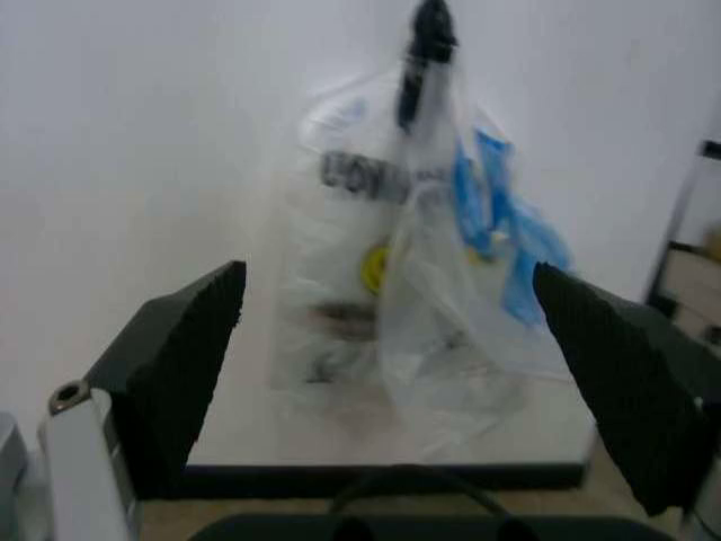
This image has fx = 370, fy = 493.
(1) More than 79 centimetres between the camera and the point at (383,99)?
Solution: no
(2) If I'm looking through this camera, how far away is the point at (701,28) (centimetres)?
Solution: about 55.5 centimetres
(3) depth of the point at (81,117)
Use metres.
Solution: about 0.411 metres
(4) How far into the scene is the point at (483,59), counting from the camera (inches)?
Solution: about 19.4 inches
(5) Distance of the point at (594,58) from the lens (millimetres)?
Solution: about 529 millimetres
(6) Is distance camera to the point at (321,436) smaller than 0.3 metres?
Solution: no
